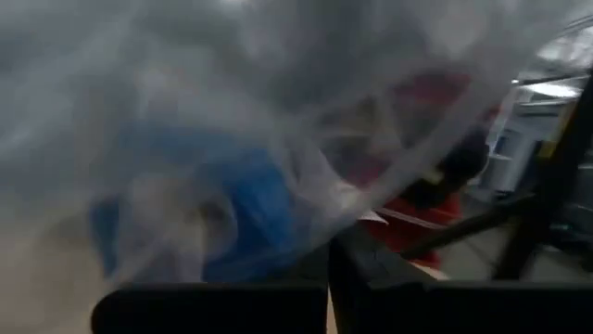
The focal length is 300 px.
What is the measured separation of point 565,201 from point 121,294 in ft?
1.90

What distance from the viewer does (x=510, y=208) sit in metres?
0.47

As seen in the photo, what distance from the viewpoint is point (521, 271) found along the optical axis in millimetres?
465

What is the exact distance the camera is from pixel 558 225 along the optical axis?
0.45 m

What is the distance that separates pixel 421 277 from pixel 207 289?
0.04 metres

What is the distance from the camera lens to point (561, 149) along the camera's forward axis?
43.7 cm

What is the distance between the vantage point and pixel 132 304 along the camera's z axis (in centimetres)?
3.5

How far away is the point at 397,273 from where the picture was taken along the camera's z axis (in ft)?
0.20

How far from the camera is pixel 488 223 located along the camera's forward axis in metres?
0.47

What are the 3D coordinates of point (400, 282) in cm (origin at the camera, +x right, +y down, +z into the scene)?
(1.9, 2.1, 5.6)

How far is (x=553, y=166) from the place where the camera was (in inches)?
17.36

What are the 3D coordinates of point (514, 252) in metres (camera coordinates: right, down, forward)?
(0.344, 0.132, 0.472)

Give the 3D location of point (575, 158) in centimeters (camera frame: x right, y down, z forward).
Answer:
(40.1, -1.7, 42.9)

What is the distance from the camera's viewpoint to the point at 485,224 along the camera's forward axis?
1.564ft

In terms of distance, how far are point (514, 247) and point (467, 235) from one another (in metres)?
0.07
